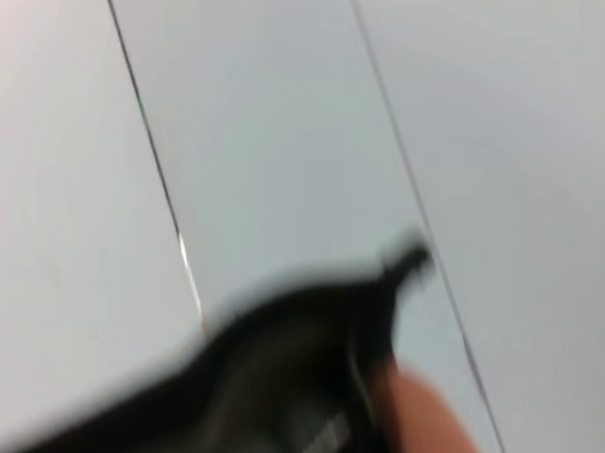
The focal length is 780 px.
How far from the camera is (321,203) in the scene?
2.524ft

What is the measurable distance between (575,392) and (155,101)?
61.3cm

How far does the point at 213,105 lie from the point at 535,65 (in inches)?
16.11

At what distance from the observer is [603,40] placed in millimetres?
529

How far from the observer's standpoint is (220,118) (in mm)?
873

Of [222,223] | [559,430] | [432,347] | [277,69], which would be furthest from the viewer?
[222,223]

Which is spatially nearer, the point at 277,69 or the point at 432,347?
the point at 432,347

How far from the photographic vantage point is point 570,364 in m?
0.58

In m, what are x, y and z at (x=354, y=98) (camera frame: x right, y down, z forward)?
(0.048, -0.117, 0.715)

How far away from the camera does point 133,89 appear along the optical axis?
0.99 m

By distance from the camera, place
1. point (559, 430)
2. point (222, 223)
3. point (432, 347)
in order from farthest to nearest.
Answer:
point (222, 223)
point (432, 347)
point (559, 430)

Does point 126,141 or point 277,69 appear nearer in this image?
point 277,69

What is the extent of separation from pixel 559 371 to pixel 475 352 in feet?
0.26

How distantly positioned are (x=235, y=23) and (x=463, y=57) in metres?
0.30

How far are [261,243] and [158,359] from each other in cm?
18.6

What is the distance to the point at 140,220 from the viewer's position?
0.94 meters

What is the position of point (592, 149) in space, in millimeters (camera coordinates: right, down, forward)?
(206, -55, 546)

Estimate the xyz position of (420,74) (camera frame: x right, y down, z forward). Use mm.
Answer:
(99, -128, 653)

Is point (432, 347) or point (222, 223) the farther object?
point (222, 223)

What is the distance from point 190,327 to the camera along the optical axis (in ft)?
3.07

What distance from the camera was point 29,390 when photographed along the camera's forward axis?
0.82 metres

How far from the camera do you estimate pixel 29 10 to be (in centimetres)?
94.5

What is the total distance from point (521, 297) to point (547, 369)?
59 mm
